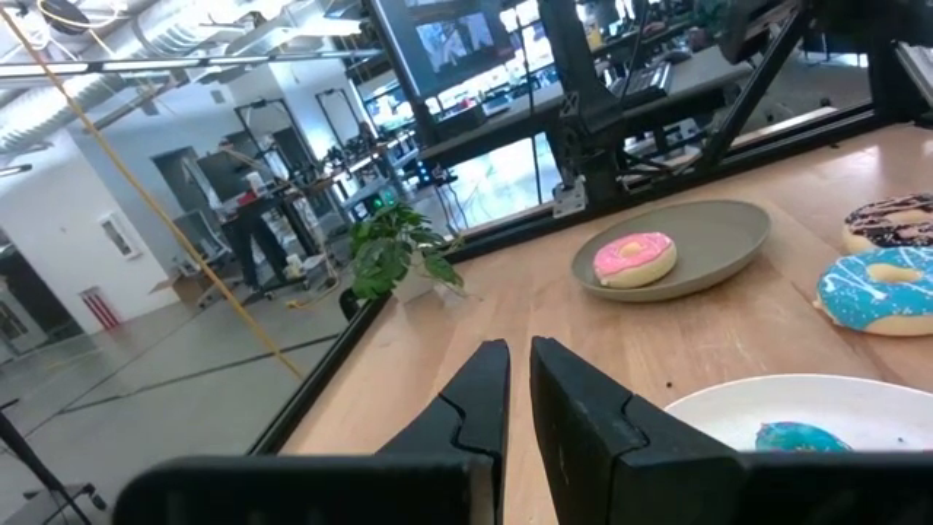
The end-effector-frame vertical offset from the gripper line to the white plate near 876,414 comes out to 101 millimetres down.
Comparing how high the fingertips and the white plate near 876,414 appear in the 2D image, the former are higher.
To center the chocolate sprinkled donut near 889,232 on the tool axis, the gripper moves 303 millimetres right and 39 millimetres down.
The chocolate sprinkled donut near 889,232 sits 390 millimetres from the gripper's fingertips.
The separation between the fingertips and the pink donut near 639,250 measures 396 millimetres.
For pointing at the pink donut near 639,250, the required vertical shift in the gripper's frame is down.
